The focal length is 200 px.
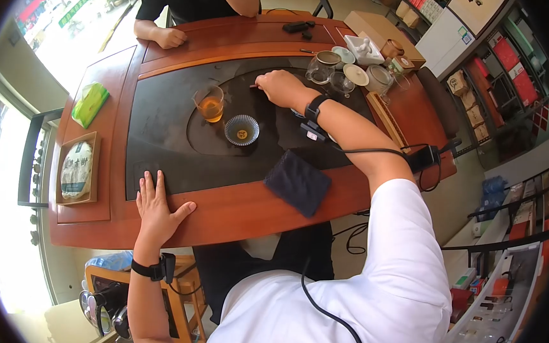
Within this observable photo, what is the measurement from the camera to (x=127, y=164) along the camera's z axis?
42.4cm

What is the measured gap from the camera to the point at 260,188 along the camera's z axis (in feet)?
1.48

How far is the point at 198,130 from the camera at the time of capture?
48.5 cm

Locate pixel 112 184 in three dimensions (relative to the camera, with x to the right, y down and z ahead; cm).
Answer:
(-43.0, 3.7, 38.9)

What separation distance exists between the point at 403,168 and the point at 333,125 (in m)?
0.16

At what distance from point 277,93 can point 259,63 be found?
221 mm

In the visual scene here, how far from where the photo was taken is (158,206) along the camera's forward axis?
14.39 inches

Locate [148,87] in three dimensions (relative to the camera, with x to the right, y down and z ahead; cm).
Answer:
(-40.4, -26.7, 49.3)

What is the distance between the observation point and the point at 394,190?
254mm

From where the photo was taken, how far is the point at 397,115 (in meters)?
0.61

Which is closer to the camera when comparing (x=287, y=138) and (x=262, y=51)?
(x=287, y=138)

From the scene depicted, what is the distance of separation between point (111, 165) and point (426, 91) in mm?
1307

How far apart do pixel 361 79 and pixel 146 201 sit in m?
0.69

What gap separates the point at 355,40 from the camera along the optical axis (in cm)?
55.3

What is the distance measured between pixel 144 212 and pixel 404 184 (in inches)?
20.01

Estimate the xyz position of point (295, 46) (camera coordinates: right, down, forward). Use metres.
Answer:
(0.078, -0.457, 0.608)

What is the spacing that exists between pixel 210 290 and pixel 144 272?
293 mm

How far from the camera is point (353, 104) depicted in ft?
1.89

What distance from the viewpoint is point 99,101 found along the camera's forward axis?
1.376 ft
